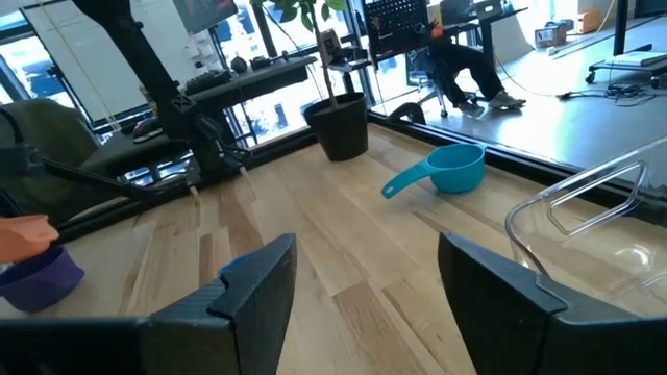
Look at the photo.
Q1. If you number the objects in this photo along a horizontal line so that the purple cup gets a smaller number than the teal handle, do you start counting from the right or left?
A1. Left.

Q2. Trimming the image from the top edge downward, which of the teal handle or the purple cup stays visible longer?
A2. The purple cup.

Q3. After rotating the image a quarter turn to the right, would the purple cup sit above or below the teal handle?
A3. Above.

